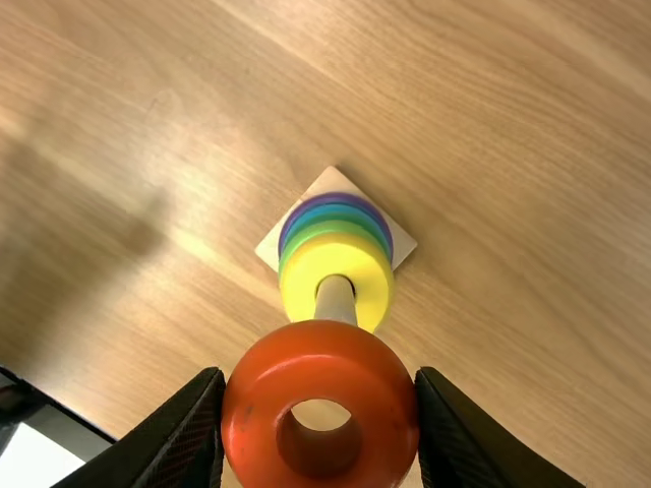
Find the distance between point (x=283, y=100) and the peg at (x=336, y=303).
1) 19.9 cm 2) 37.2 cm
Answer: 1
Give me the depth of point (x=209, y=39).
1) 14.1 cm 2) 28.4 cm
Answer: 2
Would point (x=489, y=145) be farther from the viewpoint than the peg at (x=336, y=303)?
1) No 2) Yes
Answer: 2
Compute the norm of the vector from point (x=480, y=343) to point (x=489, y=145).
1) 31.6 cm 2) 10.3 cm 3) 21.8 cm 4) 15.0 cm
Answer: 4
